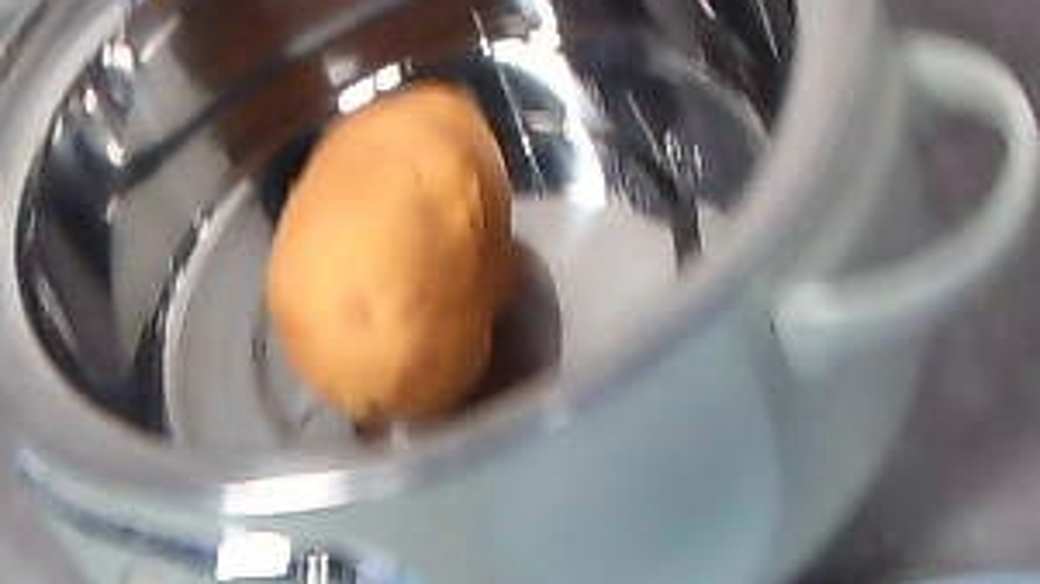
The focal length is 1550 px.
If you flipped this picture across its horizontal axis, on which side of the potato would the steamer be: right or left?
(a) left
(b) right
(b)
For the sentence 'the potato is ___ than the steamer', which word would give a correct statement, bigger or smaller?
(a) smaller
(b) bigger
(a)
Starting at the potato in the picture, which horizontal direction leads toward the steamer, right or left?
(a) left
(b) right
(b)
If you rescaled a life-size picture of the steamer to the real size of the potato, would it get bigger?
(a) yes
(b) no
(b)
